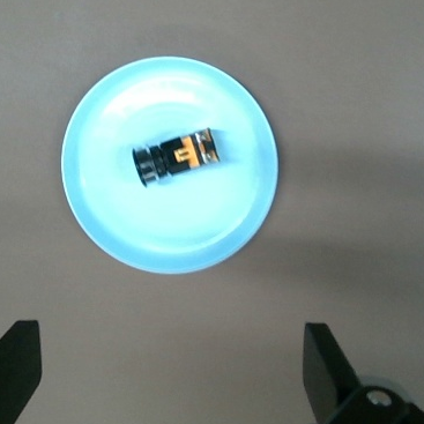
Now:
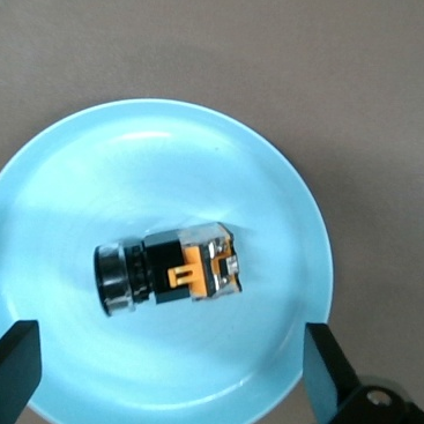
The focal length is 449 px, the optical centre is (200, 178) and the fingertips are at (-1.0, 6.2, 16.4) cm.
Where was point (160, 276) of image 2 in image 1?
[170, 156]
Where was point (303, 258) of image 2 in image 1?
[258, 145]
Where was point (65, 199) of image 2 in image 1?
[112, 128]
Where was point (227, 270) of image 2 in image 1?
[209, 150]
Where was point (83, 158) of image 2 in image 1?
[119, 101]
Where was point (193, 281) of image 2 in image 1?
[190, 157]
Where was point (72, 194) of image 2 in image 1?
[115, 124]
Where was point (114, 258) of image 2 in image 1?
[144, 152]
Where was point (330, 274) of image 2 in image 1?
[275, 152]
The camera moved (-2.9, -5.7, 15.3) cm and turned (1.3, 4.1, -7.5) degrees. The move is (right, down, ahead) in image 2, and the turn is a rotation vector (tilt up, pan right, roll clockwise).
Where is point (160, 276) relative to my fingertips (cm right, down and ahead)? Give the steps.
Match in image 1: (170, 156)
Lens distortion: small
With the camera's turn undone = (170, 156) rotated by (-1.3, -4.1, 7.5) degrees = (140, 160)
Parallax in y = 160 - 276 = -116 px
Pixels from centre = 160 - 178 = -18 px
Depth = (focal length * move down - pixels from centre * move ahead) / parallax = (449 * (-5.7) - (-18) * 15.3) / (-116) = (-2559.3 - (-275.4)) / (-116) = -2283.9 / (-116) = 19.7 cm
Right of the camera = (x - centre x) * depth / focal length = (160 - 200) * 19.7 / 449 = -1.8 cm
Down from the camera = (y - centre y) * depth / focal length = (276 - 178) * 19.7 / 449 = 4.3 cm
Offset = (right, down, depth) - fingertips = (-1.8, 4.3, 19.7) - (-1.0, 6.2, 16.4) = (-0.8, -1.9, 3.3) cm
Between the fingers? no
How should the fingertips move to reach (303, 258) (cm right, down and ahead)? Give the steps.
Match in image 1: (258, 145)
Lens distortion: small
With the camera's turn undone = (258, 145) rotated by (-1.3, -4.1, 7.5) degrees = (229, 161)
Parallax in y = 161 - 258 = -97 px
Pixels from centre = 161 - 178 = -17 px
Depth = (focal length * move down - pixels from centre * move ahead) / parallax = (449 * (-5.7) - (-17) * 15.3) / (-97) = (-2559.3 - (-260.1)) / (-97) = -2299.2 / (-97) = 23.7 cm
Right of the camera = (x - centre x) * depth / focal length = (303 - 200) * 23.7 / 449 = 5.4 cm
Down from the camera = (y - centre y) * depth / focal length = (258 - 178) * 23.7 / 449 = 4.2 cm
Offset = (right, down, depth) - fingertips = (5.4, 4.2, 23.7) - (-1.0, 6.2, 16.4) = (6.4, -2.0, 7.3) cm
Between the fingers? no
